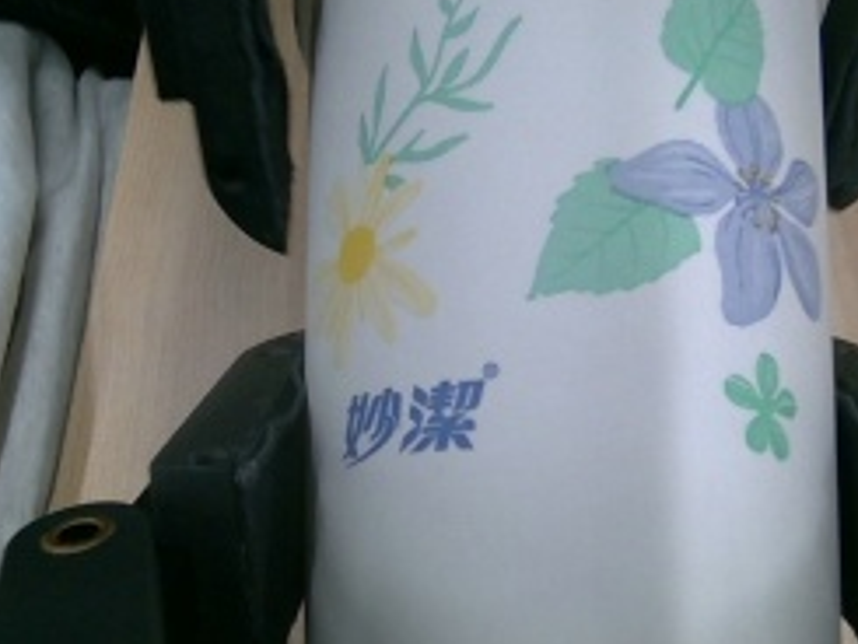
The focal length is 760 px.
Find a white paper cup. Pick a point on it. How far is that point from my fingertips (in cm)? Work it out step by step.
Where the fingertips would meet: pixel (548, 400), depth ≈ 11.2 cm
White paper cup: pixel (569, 334), depth ≈ 6.7 cm
Forward = object depth - fingertip depth = 6.7 - 11.2 = -4.5 cm
Right of the fingertips ≈ -0.2 cm
Down from the fingertips ≈ -0.9 cm
Straight-line distance = √(forward² + right² + down²) = √((-4.5)² + (-0.2)² + (-0.9)²) = 4.6 cm
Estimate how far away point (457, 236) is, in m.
0.070
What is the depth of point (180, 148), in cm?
21.9
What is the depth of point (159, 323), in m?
0.197
